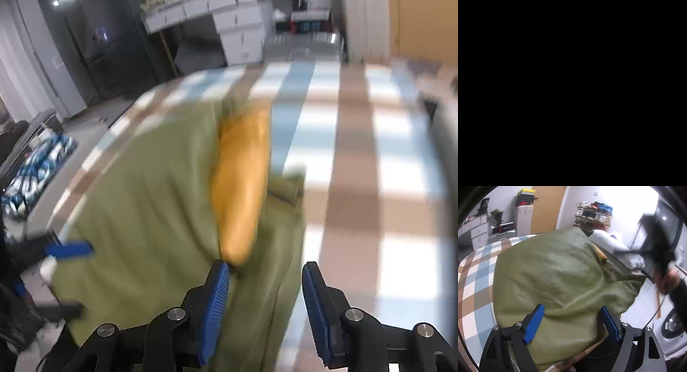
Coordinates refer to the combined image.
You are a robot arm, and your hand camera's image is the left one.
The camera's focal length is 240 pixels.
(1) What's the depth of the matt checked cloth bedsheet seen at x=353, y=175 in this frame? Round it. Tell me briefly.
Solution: Around 27 centimetres.
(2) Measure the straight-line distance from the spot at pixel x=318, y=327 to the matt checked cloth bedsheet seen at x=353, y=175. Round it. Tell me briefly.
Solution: I'd say 24 centimetres.
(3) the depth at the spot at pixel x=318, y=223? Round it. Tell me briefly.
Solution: 24 centimetres.
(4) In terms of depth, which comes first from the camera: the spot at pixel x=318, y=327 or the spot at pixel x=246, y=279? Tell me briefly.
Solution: The spot at pixel x=318, y=327 sits closer.
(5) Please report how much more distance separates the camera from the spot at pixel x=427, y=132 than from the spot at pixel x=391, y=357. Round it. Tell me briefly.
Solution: Close to 22 centimetres.
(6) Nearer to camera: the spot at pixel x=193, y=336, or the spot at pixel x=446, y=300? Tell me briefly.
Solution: It's the spot at pixel x=193, y=336.
